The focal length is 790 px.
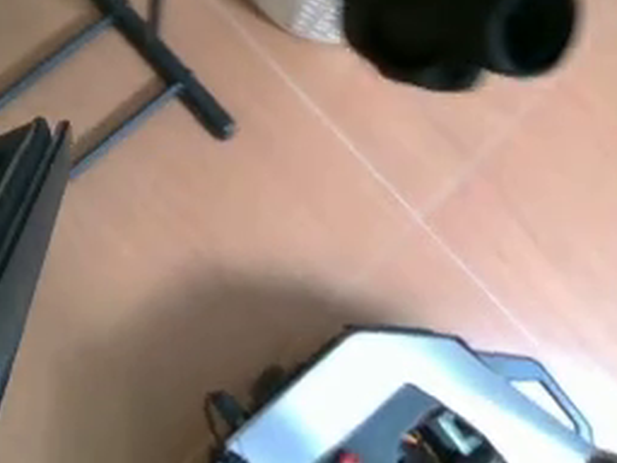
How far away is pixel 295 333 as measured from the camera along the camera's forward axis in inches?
52.86

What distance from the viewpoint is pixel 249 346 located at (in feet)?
4.35

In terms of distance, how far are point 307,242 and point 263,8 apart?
419 millimetres

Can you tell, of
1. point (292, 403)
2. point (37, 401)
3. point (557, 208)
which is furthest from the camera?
point (557, 208)

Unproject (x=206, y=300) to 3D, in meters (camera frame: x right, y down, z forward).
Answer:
(-0.171, 0.110, 1.321)

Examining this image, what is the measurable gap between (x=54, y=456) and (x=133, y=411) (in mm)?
136

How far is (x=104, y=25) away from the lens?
134.3 centimetres

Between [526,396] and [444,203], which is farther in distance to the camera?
[444,203]

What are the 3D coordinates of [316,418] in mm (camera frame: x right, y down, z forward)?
(10, 239, 1049)

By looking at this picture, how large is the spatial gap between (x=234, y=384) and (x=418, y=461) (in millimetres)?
334

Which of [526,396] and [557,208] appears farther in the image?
[557,208]

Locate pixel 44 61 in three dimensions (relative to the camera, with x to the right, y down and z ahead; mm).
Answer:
(-446, -289, 1311)

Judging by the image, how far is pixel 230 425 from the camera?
41.65 inches

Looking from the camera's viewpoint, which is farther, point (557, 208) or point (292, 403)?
point (557, 208)

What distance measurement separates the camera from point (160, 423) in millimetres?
1279

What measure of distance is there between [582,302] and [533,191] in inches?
8.51

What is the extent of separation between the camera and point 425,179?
1427mm

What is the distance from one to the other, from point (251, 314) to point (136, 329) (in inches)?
7.47

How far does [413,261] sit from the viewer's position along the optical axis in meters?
1.40

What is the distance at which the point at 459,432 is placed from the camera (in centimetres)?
115.1

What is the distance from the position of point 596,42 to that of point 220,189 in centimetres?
79.8

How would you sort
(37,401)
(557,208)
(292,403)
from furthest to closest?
(557,208) > (37,401) > (292,403)

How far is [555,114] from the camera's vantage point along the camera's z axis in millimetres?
1499
